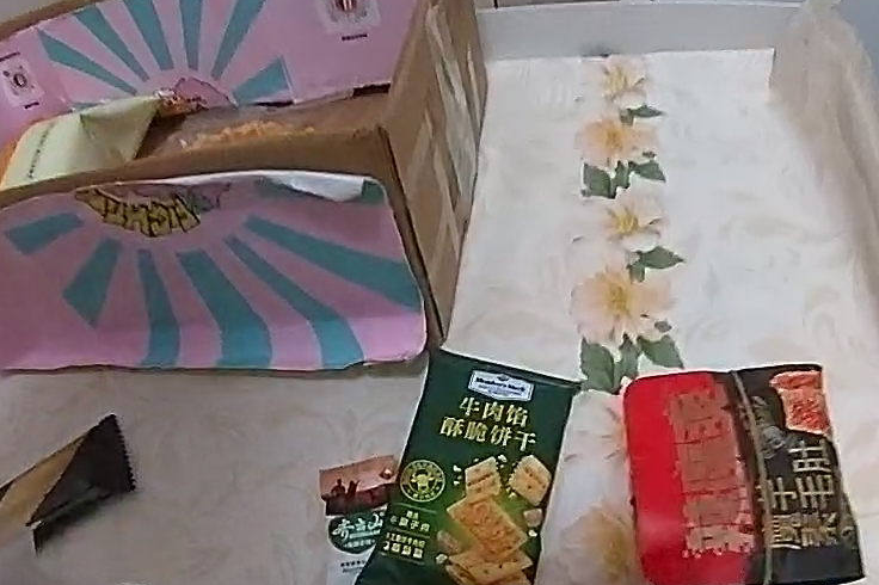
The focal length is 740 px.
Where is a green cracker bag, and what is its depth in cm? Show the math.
Pixel: (454, 553)
Opposite edges: (397, 478), (544, 513)
Apparent size = √((544 − 397)² + (513 − 478)²) = 151 px
Actual size ≈ 4.6 cm
Depth = focal length × actual size / apparent size = 740 × 4.6 / 151 = 22.5 cm
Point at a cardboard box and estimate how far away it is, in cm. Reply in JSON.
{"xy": [407, 137], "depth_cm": 20.8}
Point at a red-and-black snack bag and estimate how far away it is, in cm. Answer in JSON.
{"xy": [739, 499], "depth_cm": 20.2}
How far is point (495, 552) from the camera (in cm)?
21.4
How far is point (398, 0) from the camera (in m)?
0.310
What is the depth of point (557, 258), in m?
0.288
